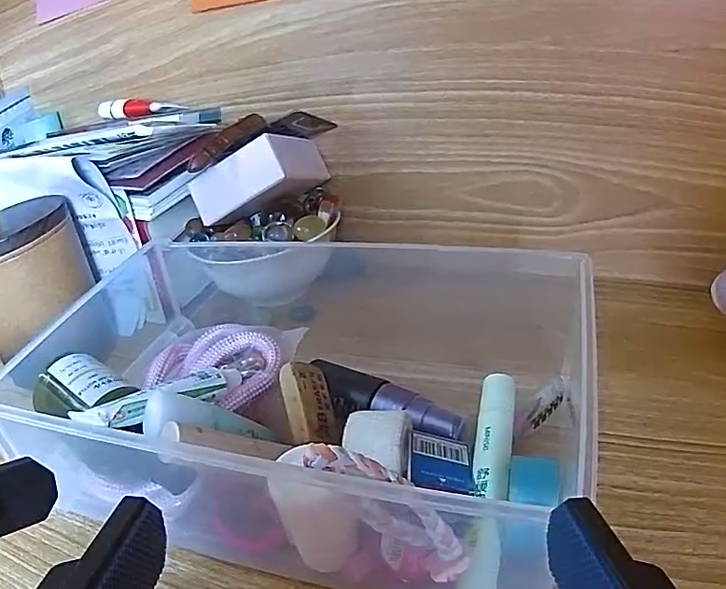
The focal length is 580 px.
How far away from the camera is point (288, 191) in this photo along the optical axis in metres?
0.388

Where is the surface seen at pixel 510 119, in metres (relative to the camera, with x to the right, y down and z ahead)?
(0.097, -0.117, 0.361)

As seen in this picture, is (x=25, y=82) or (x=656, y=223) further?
(x=25, y=82)

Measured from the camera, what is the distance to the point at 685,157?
326 millimetres

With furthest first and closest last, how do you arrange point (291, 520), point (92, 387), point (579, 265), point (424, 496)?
point (579, 265) → point (92, 387) → point (291, 520) → point (424, 496)

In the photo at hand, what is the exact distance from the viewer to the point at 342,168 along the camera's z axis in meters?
0.421

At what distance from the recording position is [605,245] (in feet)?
1.237

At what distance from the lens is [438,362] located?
0.323 metres

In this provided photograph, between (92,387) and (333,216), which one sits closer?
(92,387)

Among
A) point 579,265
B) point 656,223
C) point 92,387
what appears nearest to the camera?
point 92,387

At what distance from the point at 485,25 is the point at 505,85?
0.042 metres

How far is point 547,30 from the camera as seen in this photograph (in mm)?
323

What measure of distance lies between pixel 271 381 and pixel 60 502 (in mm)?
129

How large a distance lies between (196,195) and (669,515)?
1.124 ft

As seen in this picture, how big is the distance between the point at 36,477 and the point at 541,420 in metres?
0.219

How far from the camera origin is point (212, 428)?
21.5cm

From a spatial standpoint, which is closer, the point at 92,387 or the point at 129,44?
the point at 92,387

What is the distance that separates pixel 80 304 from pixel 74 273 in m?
0.075

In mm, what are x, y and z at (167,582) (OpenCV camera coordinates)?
(-85, 123, 216)

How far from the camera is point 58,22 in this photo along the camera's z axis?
434mm

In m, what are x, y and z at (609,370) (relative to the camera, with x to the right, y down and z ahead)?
(0.139, 0.040, 0.302)

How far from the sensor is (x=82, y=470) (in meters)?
0.218

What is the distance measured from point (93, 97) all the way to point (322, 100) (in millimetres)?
228
